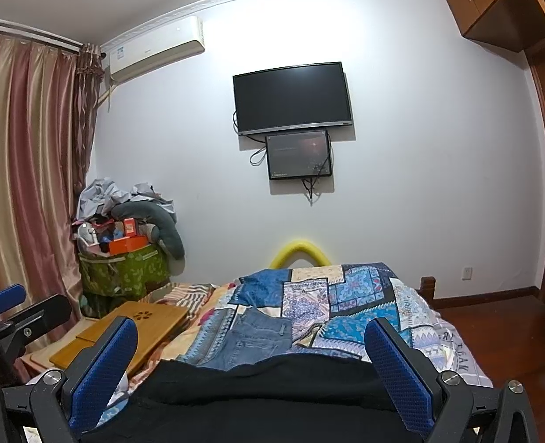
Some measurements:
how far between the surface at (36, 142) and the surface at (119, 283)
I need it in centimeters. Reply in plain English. The surface at (36, 142) and the surface at (119, 283) sit about 122.8 centimeters from each other.
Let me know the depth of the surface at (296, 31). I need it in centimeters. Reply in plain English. The surface at (296, 31) appears at a camera distance of 158.8 centimeters.
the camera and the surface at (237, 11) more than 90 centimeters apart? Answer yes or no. yes
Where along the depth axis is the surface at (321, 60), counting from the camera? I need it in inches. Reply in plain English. The distance from the camera to the surface at (321, 60) is 63.0 inches.
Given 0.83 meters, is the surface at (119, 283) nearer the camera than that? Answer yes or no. no
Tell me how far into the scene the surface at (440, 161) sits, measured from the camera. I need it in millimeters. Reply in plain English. The z-distance from the camera to the surface at (440, 161) is 1557 millimeters.
